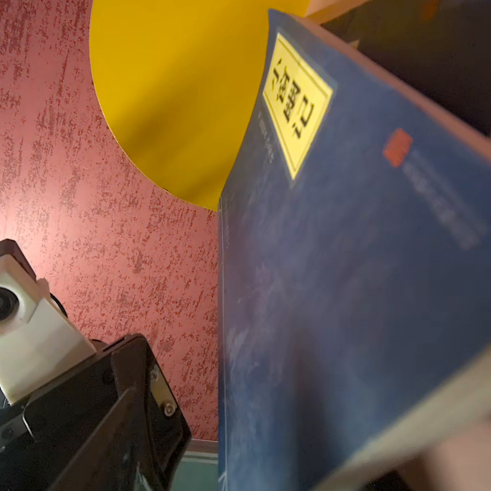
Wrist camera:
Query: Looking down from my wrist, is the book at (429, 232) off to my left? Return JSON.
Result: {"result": false}
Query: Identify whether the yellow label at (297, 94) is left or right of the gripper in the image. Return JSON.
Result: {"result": "right"}
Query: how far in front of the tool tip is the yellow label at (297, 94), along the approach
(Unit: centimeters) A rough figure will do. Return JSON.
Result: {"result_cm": 7}
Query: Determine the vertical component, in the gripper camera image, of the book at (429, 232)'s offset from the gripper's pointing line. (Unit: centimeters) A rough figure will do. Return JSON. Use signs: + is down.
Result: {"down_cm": -6}
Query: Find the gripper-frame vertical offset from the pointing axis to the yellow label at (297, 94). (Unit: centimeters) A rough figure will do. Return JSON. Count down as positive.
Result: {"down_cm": -7}
